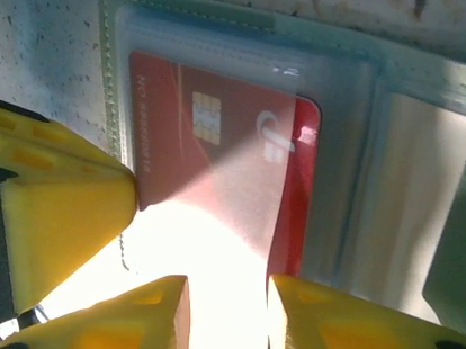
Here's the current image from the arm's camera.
Pointing the fingers straight at the red credit card calls for a shift of 0.001 meters left and 0.028 meters up.
The red credit card has a depth from the camera of 0.095 meters.
